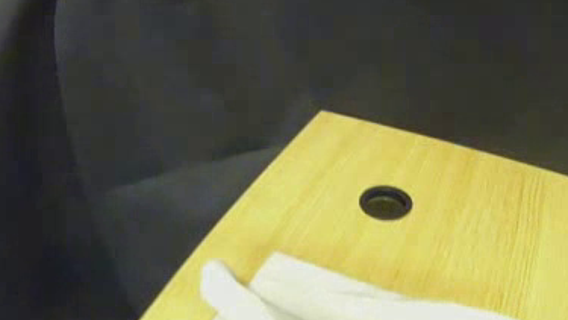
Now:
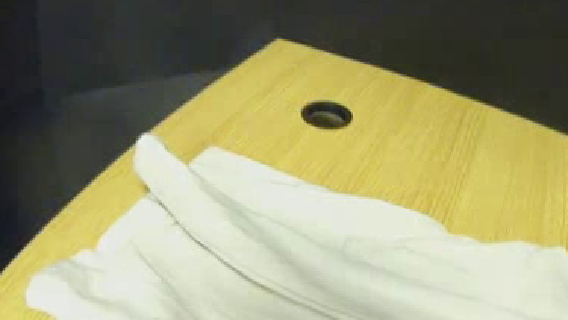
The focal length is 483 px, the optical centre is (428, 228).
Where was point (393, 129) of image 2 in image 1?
[455, 211]
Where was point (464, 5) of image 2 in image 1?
[515, 72]
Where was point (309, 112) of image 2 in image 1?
[367, 200]
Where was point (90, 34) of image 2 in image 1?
[121, 124]
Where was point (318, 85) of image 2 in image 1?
[372, 165]
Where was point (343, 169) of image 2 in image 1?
[410, 265]
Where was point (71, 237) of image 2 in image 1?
out of view
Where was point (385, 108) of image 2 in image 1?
[444, 187]
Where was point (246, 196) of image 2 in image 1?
[318, 307]
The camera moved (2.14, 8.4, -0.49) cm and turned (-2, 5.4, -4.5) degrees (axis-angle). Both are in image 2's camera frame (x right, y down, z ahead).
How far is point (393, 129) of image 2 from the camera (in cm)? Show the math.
Same point in image 1: (455, 211)
Lens distortion: too large to triangulate
Depth ≈ 52.7 cm
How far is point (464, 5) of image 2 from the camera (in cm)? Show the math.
Same point in image 1: (515, 72)
Lens distortion: too large to triangulate
Depth ≈ 48.1 cm
